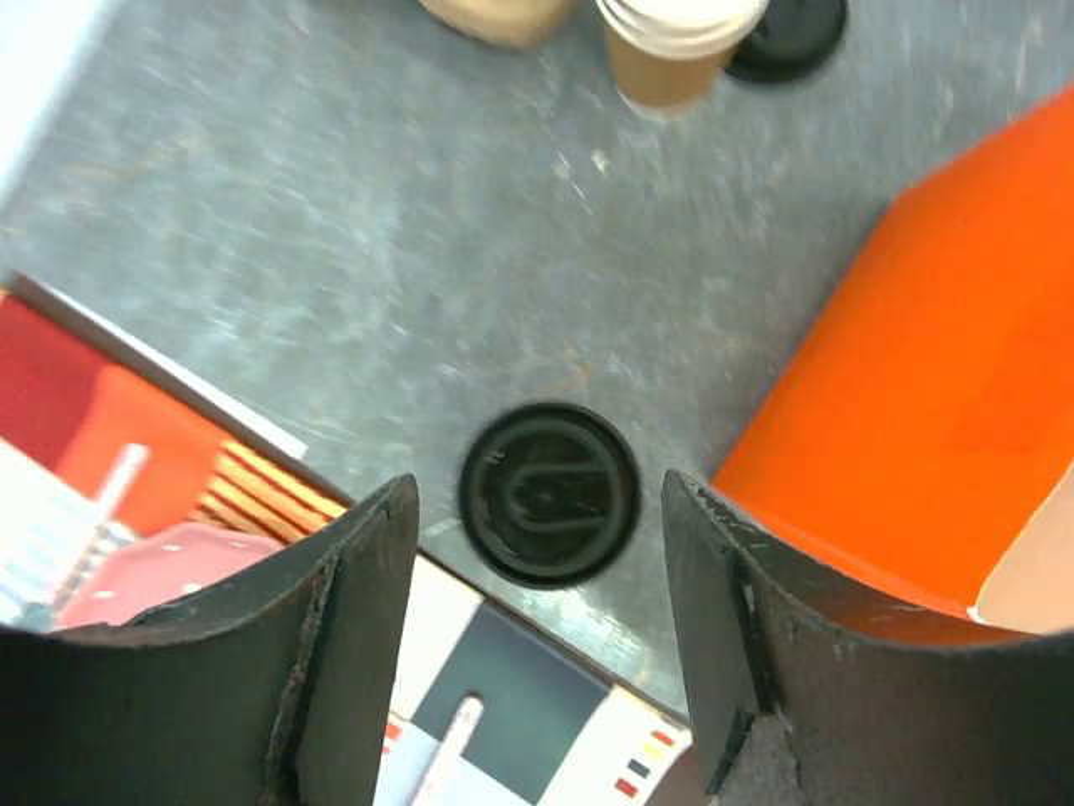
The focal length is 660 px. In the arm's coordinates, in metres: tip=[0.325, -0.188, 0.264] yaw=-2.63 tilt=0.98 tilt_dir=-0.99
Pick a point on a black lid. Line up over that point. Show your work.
Black lid: pixel (549, 491)
Where the gripper would land: (579, 479)
Error right in the picture ≈ -0.013 m
Error up in the picture ≈ -0.005 m
Picture right, in the arm's axes = (cos(yaw), sin(yaw)) = (cos(-2.63), sin(-2.63)) = (-0.872, -0.490)
Picture up, in the arm's axes = (-sin(yaw), cos(yaw)) = (0.490, -0.872)
Move = error right × picture right + error up × picture up = -0.013 × (-0.872, -0.490) + (-0.005) × (0.490, -0.872) = (0.009, 0.011) m
Target = tip + move = (0.325, -0.188) + (0.009, 0.011) = (0.334, -0.177) m
Length of the move = √(0.009² + 0.011²) = 0.014 m
Lined up already (within 0.02 m)? 0.014 < 0.02, so yes
